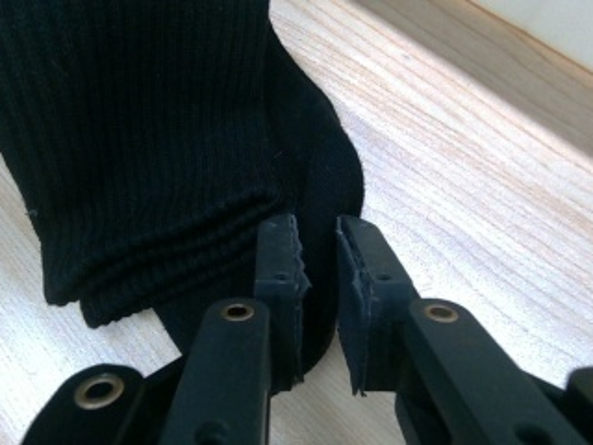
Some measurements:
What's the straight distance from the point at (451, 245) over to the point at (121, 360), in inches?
In the real scene, the point at (451, 245) and the point at (121, 360) are separated by 4.3 inches, point to point.

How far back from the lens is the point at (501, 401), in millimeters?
Seen from the camera, the point at (501, 401) lies at a depth of 48 millimeters.

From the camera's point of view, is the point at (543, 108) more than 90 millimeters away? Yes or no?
Yes.

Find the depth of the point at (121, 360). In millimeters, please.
The depth of the point at (121, 360) is 127 millimeters.

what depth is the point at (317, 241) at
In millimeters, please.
The point at (317, 241) is at a depth of 98 millimeters.

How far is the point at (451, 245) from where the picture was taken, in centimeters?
The depth of the point at (451, 245) is 12.5 centimeters.

